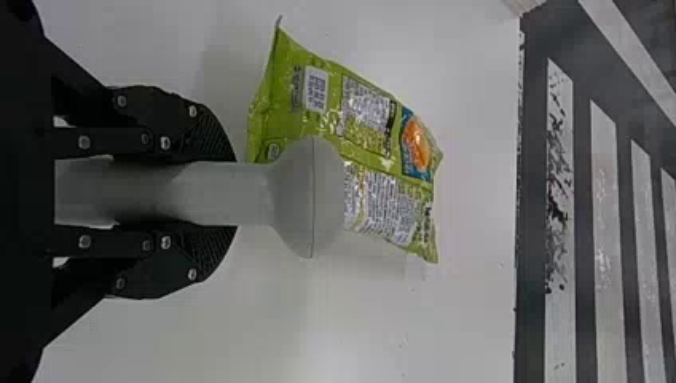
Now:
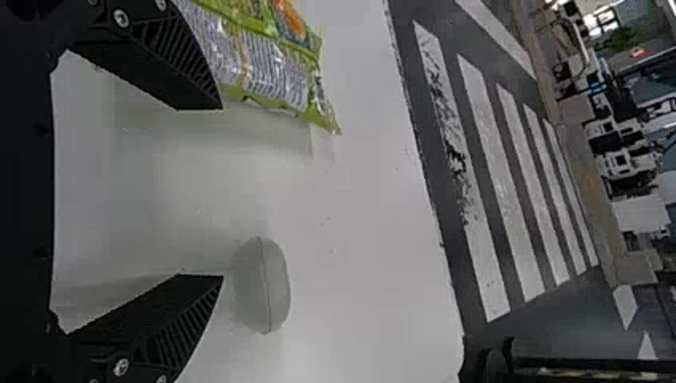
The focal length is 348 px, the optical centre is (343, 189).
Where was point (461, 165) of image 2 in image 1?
[561, 226]
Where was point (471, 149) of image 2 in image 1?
[577, 210]
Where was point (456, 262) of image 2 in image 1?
[526, 331]
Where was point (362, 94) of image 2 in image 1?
[470, 203]
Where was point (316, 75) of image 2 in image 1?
[427, 206]
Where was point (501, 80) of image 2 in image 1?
[638, 137]
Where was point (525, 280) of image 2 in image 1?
[604, 369]
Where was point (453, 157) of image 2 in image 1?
[554, 215]
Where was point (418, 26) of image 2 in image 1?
[552, 64]
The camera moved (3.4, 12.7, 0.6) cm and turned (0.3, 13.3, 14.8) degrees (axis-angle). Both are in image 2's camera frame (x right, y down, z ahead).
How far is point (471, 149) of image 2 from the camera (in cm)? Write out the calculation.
In image 1: (577, 210)
Lens distortion: small
Corrected for the turn = (577, 210) rotated by (-0.3, -13.3, -14.8) degrees = (473, 165)
Disparity in y = 165 - 149 = 16 px
Pixels from centre = 165 - 189 = -24 px
Depth = (focal length * move down - pixels from centre * move ahead) / disparity = (348 * 12.7 - (-24) * 0.6) / 16 = (4419.6 - (-14.4)) / 16 = 4434 / 16 = 277.1 cm
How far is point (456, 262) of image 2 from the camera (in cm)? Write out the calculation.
In image 1: (526, 331)
Lens distortion: small
Corrected for the turn = (526, 331) rotated by (-0.3, -13.3, -14.8) degrees = (460, 283)
Disparity in y = 283 - 262 = 21 px
Pixels from centre = 283 - 189 = 94 px
Depth = (focal length * move down - pixels from centre * move ahead) / disparity = (348 * 12.7 - 94 * 0.6) / 21 = (4419.6 - 56.4) / 21 = 4363.2 / 21 = 207.8 cm
